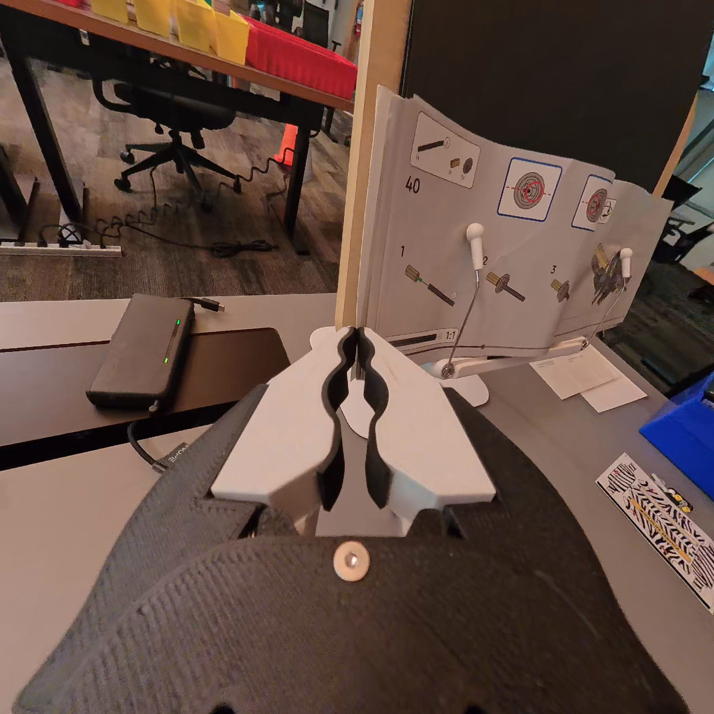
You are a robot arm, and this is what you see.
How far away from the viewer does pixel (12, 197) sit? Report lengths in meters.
1.249 m.

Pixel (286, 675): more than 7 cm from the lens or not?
Nope.

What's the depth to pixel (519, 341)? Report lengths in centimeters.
22.9 cm.

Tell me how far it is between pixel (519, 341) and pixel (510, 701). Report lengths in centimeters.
22.5 cm.

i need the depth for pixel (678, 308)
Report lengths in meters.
3.480 m.

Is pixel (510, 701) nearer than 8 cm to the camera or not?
Yep.

